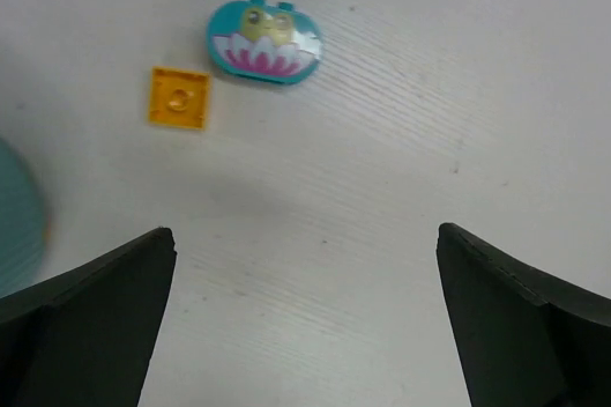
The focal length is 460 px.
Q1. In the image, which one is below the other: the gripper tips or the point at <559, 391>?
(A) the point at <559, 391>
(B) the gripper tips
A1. (A) the point at <559, 391>

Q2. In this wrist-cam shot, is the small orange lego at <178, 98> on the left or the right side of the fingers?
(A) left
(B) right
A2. (A) left

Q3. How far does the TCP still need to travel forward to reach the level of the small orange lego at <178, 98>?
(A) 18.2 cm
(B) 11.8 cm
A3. (B) 11.8 cm

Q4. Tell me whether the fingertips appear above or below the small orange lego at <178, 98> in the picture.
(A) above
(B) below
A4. (B) below

